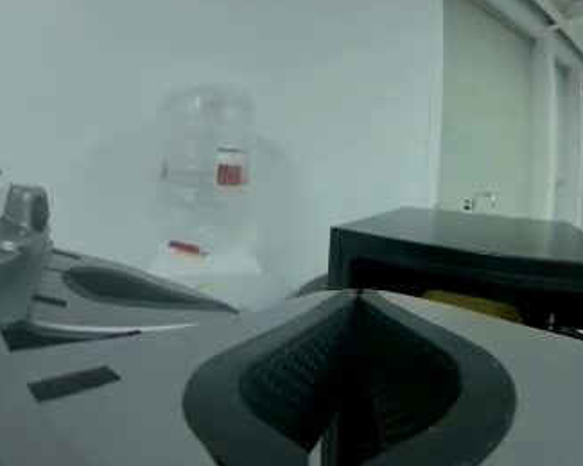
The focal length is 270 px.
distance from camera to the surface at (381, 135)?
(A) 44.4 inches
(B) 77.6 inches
(A) 44.4 inches
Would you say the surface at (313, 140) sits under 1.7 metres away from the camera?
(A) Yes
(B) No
(A) Yes
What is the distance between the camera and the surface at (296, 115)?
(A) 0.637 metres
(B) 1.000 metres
(B) 1.000 metres
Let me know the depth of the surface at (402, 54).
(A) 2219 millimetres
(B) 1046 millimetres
(B) 1046 millimetres
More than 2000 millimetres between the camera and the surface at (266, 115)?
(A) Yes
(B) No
(B) No
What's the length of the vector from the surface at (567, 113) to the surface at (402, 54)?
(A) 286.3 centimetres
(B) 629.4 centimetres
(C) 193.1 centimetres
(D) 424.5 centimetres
(A) 286.3 centimetres
